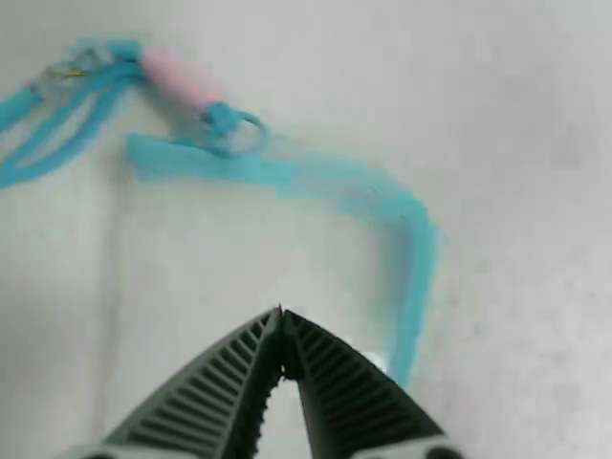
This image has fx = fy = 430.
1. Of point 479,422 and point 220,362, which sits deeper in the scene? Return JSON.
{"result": "point 479,422"}
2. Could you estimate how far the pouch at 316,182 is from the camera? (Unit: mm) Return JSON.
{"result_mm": 209}
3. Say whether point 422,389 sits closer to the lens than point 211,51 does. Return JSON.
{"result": false}
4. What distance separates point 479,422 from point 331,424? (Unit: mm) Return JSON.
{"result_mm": 173}
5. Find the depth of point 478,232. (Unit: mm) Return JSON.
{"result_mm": 209}
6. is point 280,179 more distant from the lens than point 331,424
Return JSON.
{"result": true}
